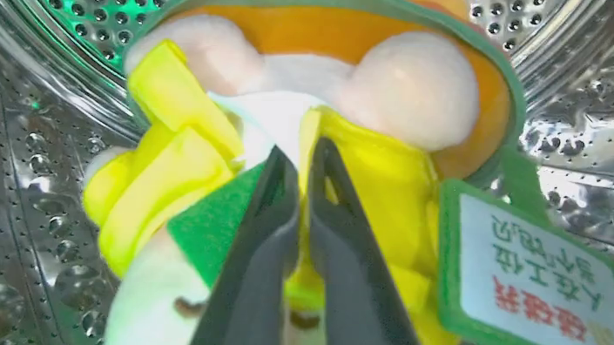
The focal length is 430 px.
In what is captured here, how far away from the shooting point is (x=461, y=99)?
114 millimetres

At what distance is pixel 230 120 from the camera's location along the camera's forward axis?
113 mm

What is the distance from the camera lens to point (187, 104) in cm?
11.2

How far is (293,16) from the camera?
128mm
